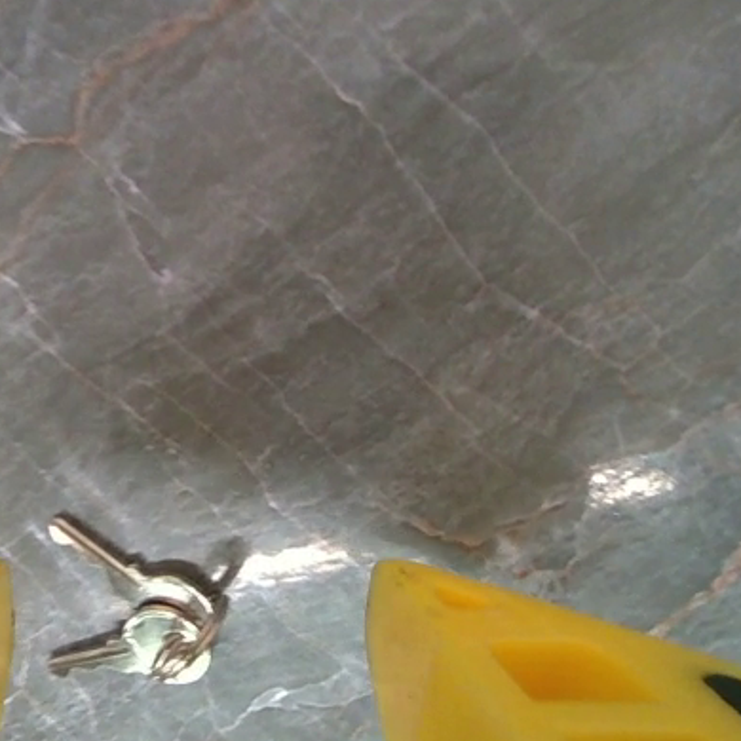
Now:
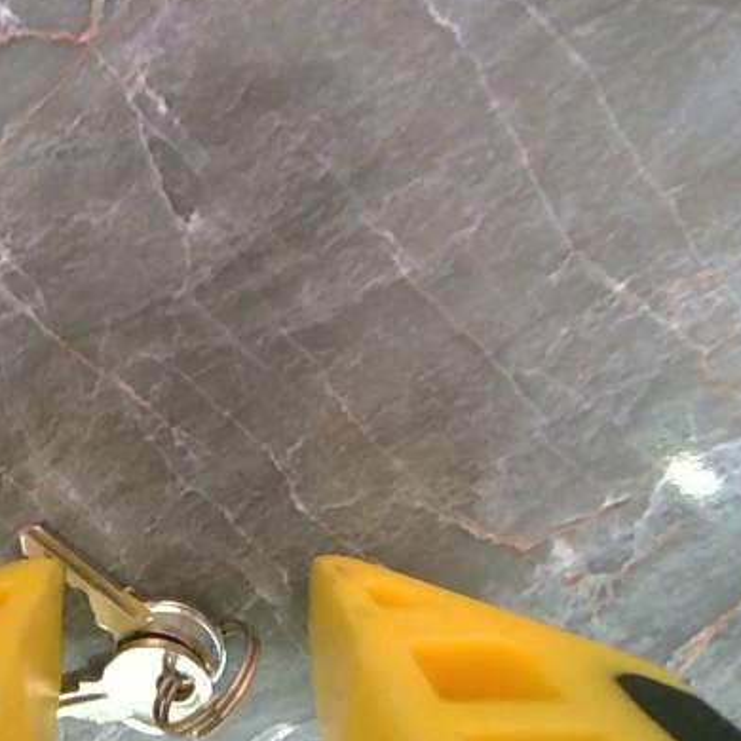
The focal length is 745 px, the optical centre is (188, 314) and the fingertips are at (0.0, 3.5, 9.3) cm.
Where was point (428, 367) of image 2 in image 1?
[368, 387]
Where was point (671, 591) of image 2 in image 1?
[618, 589]
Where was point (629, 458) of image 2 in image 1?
[562, 466]
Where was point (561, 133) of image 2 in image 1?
[462, 184]
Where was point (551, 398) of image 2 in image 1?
[482, 412]
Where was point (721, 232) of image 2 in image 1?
[623, 260]
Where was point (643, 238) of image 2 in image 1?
[549, 269]
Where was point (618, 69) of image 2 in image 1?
[507, 124]
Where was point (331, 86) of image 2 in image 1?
[262, 160]
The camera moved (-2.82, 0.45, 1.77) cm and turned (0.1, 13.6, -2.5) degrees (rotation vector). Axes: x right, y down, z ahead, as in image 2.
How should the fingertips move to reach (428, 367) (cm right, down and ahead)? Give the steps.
In image 1: (368, 387)
Lens distortion: small
Without the rotation = (368, 387) rotated by (-0.1, -13.6, 2.5) degrees = (185, 390)
Shift in x = 185 - 428 = -243 px
Pixels from centre = 185 - 188 = -3 px
Depth = (focal length × move right - pixels from centre × move ahead) / shift = (745 × (-2.82) - (-3) × 1.77) / (-243) = (-2100.9 - (-5.31)) / (-243) = -2095.59 / (-243) = 8.6 cm
Right of the camera = (x - centre x) × depth / focal length = (428 - 188) × 8.6 / 745 = 2.8 cm
Down from the camera = (y - centre y) × depth / focal length = (367 - 314) × 8.6 / 745 = 0.6 cm
From the fingertips = (right, down, depth) - fingertips = (2.8, 0.6, 8.6) - (0.0, 3.5, 9.3) = (2.8, -2.9, -0.7) cm
If I closed now, would that point be between the fingertips? no
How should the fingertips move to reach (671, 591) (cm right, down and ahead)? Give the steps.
In image 1: (618, 589)
Lens distortion: small
Without the rotation = (618, 589) rotated by (-0.1, -13.6, 2.5) degrees = (397, 577)
Shift in x = 397 - 671 = -274 px
Pixels from centre = 397 - 188 = 209 px
Depth = (focal length × move right - pixels from centre × move ahead) / shift = (745 × (-2.82) - 209 × 1.77) / (-274) = (-2100.9 - 369.93) / (-274) = -2470.83 / (-274) = 9.0 cm
Right of the camera = (x - centre x) × depth / focal length = (671 - 188) × 9.0 / 745 = 5.8 cm
Down from the camera = (y - centre y) × depth / focal length = (591 - 314) × 9.0 / 745 = 3.3 cm
From the fingertips = (right, down, depth) - fingertips = (5.8, 3.3, 9.0) - (0.0, 3.5, 9.3) = (5.8, -0.2, -0.3) cm
If I closed now, would that point be between the fingertips? no
